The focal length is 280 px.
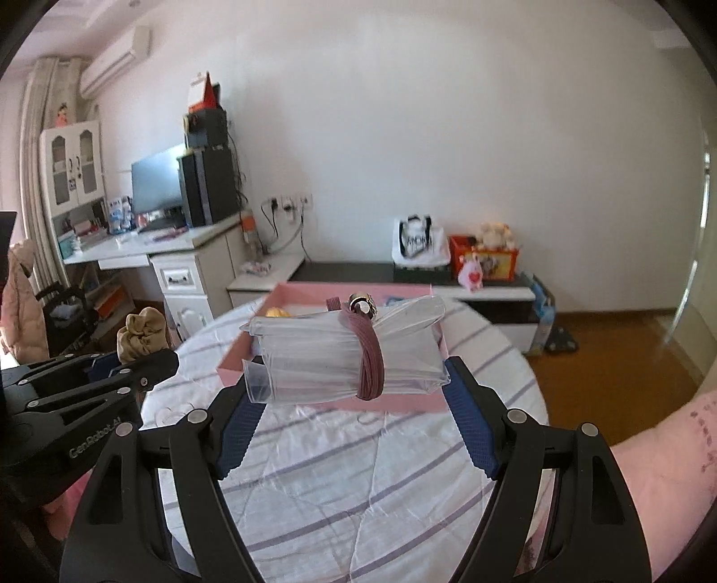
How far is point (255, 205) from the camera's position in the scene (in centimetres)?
155.7

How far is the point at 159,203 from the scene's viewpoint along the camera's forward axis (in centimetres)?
146.0

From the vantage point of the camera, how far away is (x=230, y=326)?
1.628 ft

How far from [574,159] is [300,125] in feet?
5.46

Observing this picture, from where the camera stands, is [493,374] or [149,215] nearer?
[493,374]

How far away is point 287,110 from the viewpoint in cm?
127.8

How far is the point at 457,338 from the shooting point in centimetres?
44.2

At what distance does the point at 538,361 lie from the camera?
4.464 ft

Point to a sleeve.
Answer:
(663,458)

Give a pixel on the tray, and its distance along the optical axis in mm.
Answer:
[403,403], 311 mm

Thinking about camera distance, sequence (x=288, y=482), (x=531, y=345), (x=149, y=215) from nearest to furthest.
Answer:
(x=288, y=482), (x=531, y=345), (x=149, y=215)

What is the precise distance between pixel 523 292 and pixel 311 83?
1.62 meters

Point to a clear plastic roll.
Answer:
[314,359]

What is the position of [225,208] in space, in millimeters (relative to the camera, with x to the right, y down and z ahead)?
(-714, -450, 1377)

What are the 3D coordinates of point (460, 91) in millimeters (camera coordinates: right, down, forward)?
(572, -1065, 1123)

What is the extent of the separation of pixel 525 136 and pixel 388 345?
1686mm

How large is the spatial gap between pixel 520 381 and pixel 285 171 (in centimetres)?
151.1

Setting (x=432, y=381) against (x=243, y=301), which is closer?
(x=432, y=381)

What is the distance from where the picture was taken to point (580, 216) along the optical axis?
4.273 feet

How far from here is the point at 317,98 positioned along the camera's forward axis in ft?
4.06
